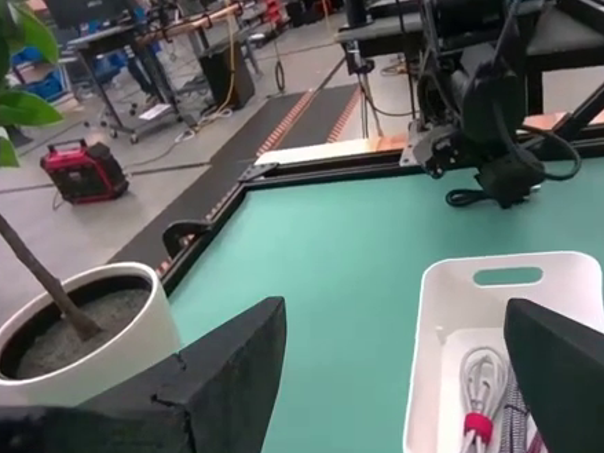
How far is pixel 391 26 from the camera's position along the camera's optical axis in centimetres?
112.8

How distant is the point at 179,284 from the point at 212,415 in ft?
2.085

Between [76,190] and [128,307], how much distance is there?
459.0 centimetres

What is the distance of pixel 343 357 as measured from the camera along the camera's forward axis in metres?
0.443

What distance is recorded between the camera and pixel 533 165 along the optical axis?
0.444 m

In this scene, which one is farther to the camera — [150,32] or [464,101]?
[150,32]

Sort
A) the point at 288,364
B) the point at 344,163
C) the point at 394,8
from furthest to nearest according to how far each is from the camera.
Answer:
the point at 394,8
the point at 344,163
the point at 288,364

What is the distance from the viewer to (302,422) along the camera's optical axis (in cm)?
39.4

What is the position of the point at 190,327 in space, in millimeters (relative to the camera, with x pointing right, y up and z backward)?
(-137, -126, -576)

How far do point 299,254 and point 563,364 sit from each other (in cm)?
56.5

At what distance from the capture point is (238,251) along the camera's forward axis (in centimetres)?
70.2

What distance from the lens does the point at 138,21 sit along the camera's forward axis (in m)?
5.011

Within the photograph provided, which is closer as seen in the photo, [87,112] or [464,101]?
[464,101]

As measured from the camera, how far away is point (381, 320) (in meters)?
0.471

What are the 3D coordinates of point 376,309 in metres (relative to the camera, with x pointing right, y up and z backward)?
(0.084, -0.092, -0.490)

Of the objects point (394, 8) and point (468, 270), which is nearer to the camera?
point (468, 270)

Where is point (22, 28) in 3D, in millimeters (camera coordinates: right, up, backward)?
(-161, 115, -282)

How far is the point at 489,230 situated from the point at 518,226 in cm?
3.5

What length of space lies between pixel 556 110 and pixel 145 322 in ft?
2.849

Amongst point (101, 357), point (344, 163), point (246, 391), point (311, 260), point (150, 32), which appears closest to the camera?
point (246, 391)

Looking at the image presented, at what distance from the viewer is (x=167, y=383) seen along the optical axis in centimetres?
6.6

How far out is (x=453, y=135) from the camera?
0.500 meters

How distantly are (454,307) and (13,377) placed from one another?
1.222ft
